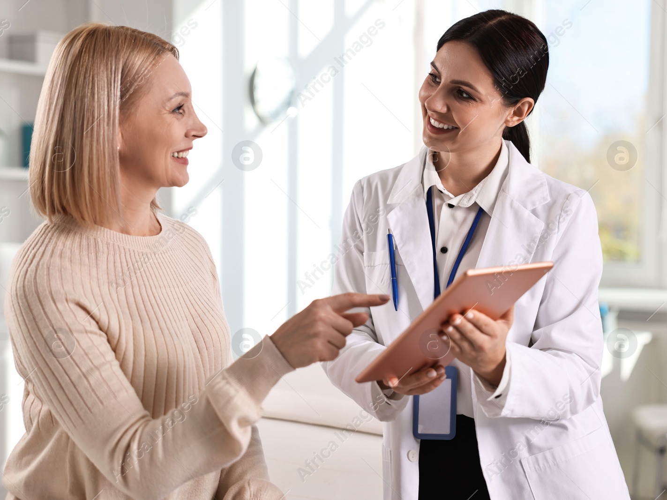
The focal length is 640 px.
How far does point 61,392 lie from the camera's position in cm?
95

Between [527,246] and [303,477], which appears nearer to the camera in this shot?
[527,246]

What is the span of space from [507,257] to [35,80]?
263cm

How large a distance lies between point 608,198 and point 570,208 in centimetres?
238

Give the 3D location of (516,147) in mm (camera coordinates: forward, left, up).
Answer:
(1570, -449, 251)

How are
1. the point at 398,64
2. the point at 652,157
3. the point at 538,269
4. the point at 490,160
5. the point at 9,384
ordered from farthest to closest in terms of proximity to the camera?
the point at 398,64, the point at 652,157, the point at 9,384, the point at 490,160, the point at 538,269

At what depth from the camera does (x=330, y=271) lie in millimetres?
4008

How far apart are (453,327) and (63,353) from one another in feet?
1.98

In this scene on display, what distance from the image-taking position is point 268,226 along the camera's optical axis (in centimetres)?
357

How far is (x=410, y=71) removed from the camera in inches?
159

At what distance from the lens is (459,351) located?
1111 mm

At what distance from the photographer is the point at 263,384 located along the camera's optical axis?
95cm

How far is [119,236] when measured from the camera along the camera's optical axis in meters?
1.11

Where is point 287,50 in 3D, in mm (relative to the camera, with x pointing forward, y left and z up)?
(3599, 260, 1118)

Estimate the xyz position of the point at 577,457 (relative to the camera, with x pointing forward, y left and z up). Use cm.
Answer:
(129, -49, -42)

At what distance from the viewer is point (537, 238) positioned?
136 cm

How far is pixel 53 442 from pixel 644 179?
3.24 metres

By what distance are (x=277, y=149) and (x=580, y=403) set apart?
8.43 feet

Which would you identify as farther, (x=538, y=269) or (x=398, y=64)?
(x=398, y=64)

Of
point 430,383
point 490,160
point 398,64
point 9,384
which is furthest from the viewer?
point 398,64

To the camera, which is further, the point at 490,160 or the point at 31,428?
the point at 490,160

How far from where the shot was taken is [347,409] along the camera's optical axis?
85.4 inches

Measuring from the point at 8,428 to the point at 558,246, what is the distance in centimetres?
254
